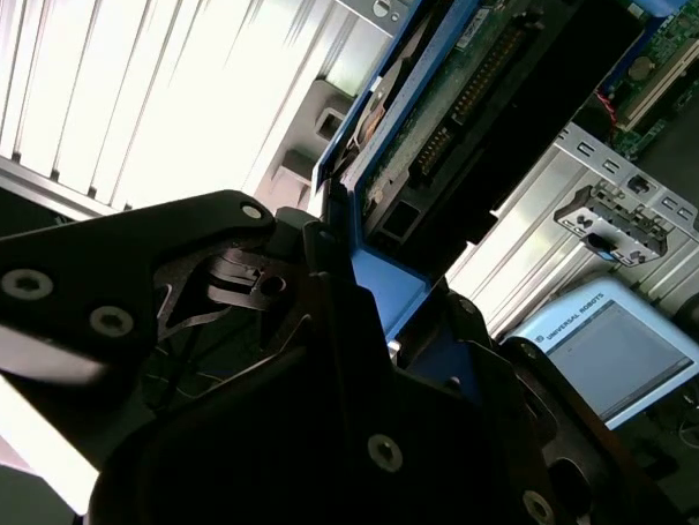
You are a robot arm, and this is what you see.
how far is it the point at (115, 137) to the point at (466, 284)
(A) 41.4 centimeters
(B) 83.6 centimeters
(A) 41.4 centimeters
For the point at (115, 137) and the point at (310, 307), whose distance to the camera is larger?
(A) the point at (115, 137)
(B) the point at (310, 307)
(A) the point at (115, 137)
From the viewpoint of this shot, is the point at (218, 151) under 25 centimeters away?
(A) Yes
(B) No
(B) No
